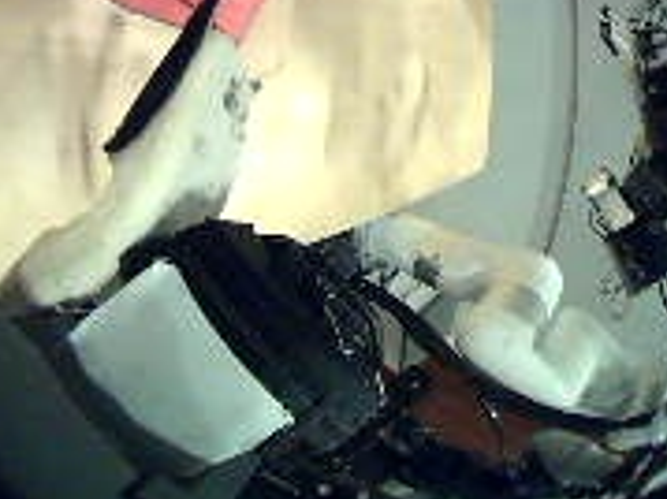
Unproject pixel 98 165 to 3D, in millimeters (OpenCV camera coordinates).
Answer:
(-211, -49, 205)

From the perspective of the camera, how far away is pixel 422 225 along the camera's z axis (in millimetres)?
481

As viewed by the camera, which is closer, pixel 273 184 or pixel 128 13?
pixel 128 13

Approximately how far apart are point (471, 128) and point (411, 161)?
221 millimetres

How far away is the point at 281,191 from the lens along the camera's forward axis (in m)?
0.334

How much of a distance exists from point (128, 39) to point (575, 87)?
112.3cm

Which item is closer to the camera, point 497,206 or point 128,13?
point 128,13

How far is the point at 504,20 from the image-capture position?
671 mm

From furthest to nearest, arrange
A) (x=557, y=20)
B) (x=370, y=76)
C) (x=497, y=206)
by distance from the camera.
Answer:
1. (x=497, y=206)
2. (x=557, y=20)
3. (x=370, y=76)

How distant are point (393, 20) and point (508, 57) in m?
0.766

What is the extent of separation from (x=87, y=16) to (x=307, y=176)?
292 mm

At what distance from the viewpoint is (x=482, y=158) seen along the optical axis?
2.094 feet

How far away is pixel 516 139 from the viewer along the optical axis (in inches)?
34.47

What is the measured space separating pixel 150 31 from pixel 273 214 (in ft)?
0.784

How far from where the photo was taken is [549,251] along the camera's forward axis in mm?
951

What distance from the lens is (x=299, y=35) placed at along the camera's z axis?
9.54 inches

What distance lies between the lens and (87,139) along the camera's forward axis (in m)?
0.187

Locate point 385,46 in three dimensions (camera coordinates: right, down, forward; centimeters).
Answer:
(7.8, -27.1, 31.7)

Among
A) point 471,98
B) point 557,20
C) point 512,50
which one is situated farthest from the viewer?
point 512,50

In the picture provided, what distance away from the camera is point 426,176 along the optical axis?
0.507m

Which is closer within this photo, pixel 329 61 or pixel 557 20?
pixel 329 61

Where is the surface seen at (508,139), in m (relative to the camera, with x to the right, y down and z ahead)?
(0.653, -0.336, 0.897)

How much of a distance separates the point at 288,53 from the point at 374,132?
175 mm
